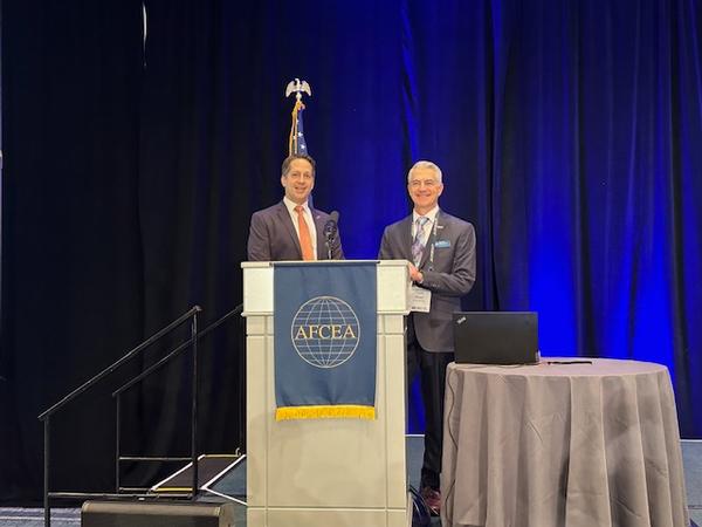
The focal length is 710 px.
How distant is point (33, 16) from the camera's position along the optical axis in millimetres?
4762

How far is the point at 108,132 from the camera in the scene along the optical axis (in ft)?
15.8

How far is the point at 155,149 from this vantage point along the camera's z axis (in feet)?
16.1

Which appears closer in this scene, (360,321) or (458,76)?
(360,321)

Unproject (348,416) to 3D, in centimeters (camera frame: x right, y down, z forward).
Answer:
(-1, 55, 256)

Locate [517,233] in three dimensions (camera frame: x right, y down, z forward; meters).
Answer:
(1.12, -0.20, 4.75)

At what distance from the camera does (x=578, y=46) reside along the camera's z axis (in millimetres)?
4812

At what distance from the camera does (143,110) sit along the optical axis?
16.1 feet

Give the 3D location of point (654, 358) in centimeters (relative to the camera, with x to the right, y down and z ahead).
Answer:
(204, 64, 473)

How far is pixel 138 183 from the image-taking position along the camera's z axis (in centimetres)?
489

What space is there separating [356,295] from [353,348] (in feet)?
0.62

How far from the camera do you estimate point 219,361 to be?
15.8 feet

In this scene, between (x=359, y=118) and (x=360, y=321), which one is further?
(x=359, y=118)

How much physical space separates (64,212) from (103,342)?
909mm

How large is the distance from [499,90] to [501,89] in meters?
0.02

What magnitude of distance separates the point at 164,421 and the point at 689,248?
12.1 ft

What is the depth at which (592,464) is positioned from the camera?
2592mm

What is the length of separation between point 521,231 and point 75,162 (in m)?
3.03

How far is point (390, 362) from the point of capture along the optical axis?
259cm

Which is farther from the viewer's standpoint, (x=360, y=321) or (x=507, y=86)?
(x=507, y=86)

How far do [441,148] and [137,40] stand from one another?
2232 millimetres
